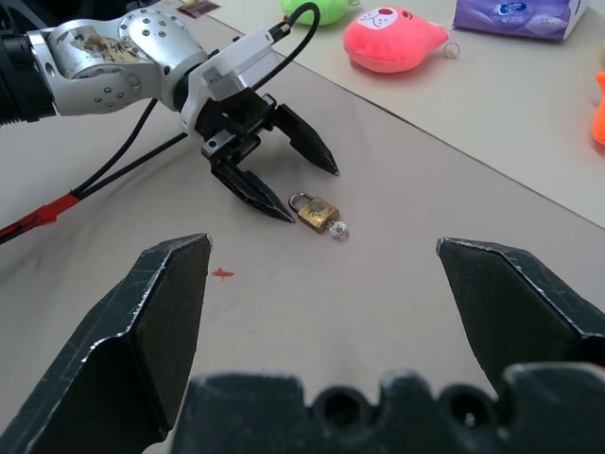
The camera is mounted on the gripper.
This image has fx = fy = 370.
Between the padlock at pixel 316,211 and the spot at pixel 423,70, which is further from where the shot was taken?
the spot at pixel 423,70
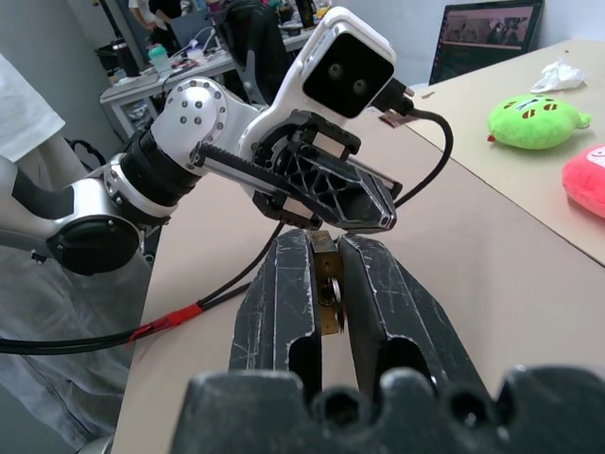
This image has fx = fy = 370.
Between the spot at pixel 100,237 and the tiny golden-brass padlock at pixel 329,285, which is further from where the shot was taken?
the spot at pixel 100,237
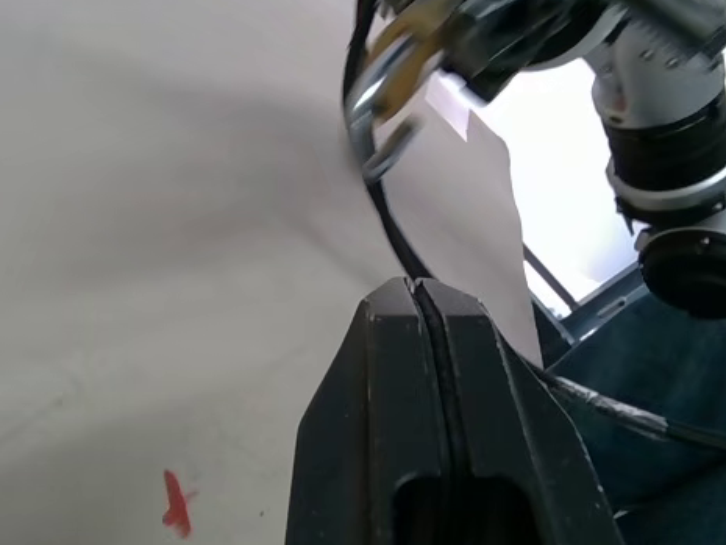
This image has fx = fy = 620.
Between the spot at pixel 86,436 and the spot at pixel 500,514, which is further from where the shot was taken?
the spot at pixel 86,436
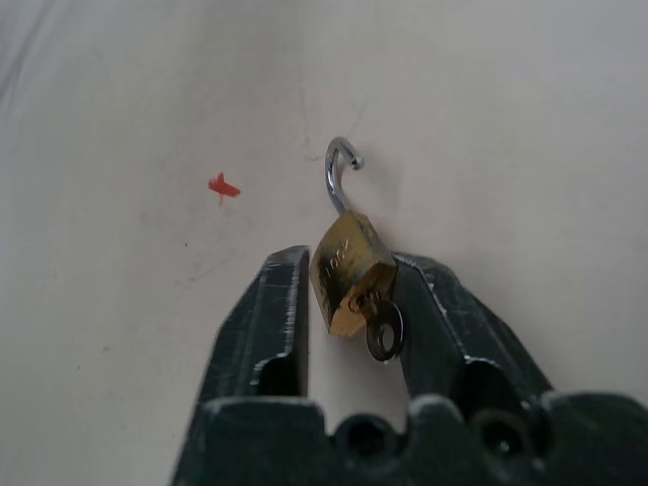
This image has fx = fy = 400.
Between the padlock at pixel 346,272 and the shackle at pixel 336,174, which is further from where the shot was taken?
the shackle
